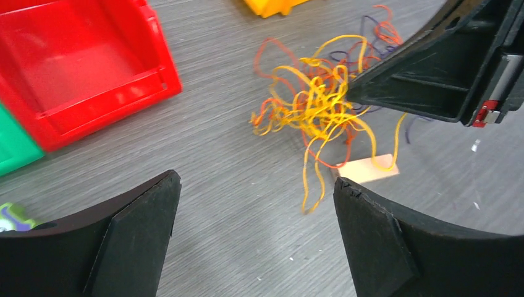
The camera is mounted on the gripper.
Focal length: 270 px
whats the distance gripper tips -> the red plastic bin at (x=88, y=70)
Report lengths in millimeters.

Approximately 226 mm.

